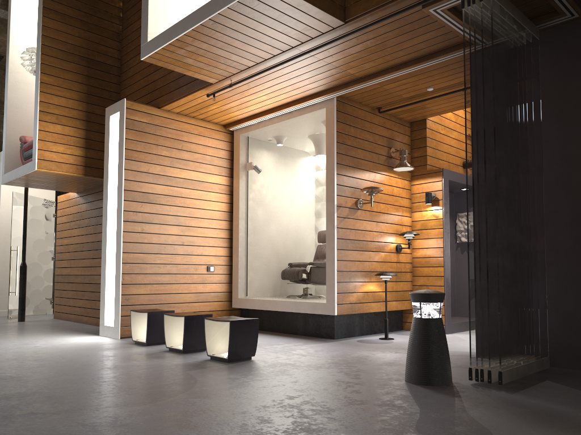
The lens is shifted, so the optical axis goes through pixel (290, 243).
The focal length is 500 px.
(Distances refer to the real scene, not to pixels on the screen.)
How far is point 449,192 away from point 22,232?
728 centimetres

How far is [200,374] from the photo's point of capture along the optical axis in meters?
4.06

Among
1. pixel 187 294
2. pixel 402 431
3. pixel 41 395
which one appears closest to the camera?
pixel 402 431

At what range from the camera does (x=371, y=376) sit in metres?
3.99

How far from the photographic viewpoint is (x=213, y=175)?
7414mm

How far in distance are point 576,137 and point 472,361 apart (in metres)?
2.22

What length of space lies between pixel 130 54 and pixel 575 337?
6.85 metres

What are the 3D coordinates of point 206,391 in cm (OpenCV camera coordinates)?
(-58, 103, 347)

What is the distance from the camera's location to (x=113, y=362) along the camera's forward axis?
15.2ft

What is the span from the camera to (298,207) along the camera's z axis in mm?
8385

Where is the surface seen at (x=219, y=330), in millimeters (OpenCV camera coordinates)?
(-696, 868, 4951)

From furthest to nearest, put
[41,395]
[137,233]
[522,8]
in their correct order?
[137,233] > [522,8] > [41,395]

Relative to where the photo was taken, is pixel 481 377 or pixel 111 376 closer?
pixel 481 377

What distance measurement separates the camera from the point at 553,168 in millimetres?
4516

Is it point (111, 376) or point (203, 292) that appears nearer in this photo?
point (111, 376)

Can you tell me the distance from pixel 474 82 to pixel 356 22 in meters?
1.26

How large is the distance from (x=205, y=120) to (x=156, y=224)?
175 cm

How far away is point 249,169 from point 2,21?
5.09 meters

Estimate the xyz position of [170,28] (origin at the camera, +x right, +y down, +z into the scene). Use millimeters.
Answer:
(-1161, -2075, 4864)

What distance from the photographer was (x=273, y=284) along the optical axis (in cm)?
790

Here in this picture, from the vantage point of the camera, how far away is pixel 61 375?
4.02 m

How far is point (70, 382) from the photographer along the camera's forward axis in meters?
3.77

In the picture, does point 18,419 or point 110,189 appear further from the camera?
point 110,189
